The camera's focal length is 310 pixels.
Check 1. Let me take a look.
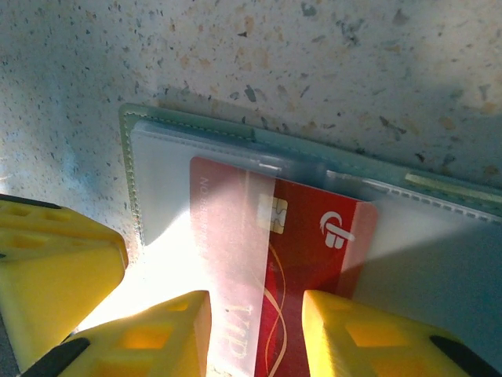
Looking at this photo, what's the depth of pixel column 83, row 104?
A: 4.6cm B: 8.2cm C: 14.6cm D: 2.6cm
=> C
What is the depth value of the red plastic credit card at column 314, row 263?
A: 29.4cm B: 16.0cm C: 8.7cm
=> C
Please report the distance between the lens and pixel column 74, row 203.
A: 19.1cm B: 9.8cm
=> A
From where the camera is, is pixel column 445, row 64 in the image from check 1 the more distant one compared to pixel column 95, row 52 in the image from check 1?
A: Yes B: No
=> B
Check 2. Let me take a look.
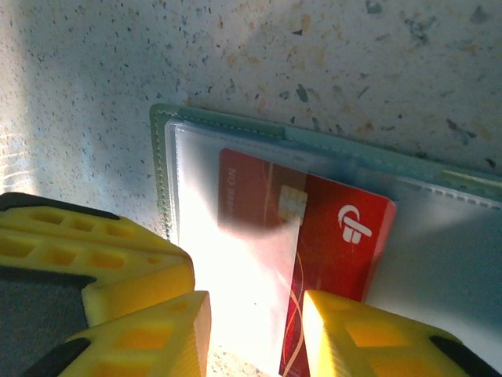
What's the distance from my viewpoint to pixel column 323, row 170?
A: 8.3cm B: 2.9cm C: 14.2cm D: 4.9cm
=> A
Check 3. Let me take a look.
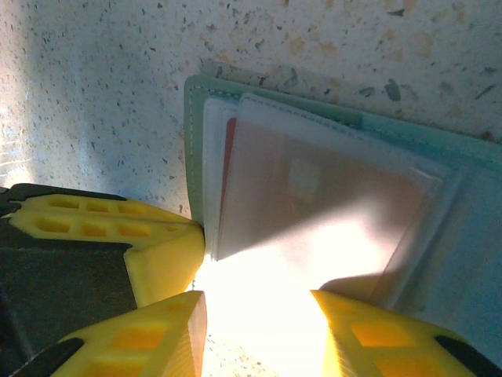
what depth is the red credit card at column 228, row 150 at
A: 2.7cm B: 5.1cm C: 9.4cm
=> C
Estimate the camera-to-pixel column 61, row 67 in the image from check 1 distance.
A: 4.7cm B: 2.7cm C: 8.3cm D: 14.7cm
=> D
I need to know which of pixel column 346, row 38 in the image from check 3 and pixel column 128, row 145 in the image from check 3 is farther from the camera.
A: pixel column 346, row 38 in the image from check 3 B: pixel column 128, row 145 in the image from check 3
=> B
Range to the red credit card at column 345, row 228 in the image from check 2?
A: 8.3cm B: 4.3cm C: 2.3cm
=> A
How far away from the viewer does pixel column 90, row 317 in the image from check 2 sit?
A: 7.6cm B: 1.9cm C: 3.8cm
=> A
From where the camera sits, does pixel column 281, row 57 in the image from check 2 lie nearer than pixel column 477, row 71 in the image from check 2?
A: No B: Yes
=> A
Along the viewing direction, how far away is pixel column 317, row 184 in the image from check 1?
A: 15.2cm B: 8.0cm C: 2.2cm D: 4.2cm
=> B
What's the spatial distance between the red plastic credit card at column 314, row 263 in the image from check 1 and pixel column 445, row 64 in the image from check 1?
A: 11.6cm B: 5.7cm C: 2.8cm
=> B
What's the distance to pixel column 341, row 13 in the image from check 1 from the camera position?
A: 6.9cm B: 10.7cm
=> A
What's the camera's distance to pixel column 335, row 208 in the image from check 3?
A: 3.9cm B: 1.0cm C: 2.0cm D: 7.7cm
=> D
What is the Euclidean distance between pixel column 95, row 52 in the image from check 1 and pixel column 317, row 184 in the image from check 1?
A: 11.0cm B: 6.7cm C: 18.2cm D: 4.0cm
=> A
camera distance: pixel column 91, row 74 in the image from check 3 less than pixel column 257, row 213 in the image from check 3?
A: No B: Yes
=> A
